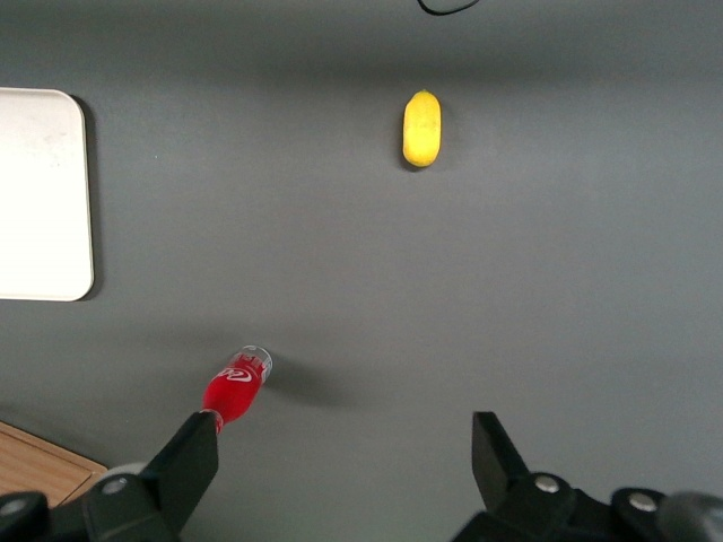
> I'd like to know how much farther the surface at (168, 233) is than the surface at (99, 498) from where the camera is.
Roughly 0.481 m farther from the camera.
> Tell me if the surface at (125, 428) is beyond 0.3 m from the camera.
Yes.
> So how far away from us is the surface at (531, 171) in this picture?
Approximately 0.566 m.
